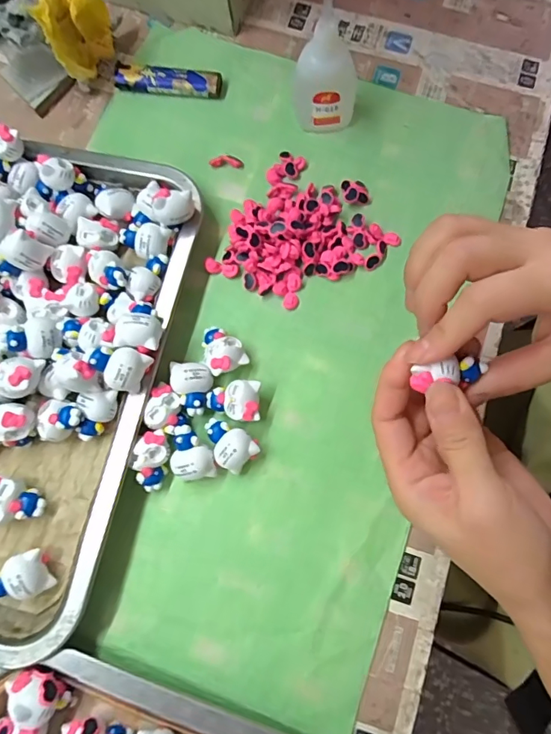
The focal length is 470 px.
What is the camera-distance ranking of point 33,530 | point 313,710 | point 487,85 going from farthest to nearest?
point 487,85
point 33,530
point 313,710

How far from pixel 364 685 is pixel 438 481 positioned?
147mm

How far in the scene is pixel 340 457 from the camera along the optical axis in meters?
0.298

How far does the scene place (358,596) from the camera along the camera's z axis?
0.282 m

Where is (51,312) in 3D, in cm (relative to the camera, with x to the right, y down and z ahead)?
(-13.9, -3.6, 31.4)

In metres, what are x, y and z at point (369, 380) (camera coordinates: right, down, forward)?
(0.064, 0.008, 0.306)

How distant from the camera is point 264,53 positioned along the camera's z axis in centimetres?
36.5

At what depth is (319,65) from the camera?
0.298 meters

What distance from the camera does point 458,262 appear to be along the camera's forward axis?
0.184 m

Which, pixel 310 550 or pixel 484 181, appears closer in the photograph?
pixel 310 550

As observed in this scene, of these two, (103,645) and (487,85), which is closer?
(103,645)

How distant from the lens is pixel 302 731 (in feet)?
0.883

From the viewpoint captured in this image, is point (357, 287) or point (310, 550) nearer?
point (310, 550)

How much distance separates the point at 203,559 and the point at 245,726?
3.34 inches

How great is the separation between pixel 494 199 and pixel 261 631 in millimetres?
324

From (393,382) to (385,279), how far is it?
5.15 inches

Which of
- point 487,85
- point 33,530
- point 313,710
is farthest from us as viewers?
point 487,85

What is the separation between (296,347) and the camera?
312mm

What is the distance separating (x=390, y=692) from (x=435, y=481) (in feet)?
0.483

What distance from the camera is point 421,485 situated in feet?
0.672

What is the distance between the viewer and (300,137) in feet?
1.147

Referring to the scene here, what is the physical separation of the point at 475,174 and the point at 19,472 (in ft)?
1.211

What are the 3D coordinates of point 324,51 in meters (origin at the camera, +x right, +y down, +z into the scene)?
(0.033, -0.201, 0.290)
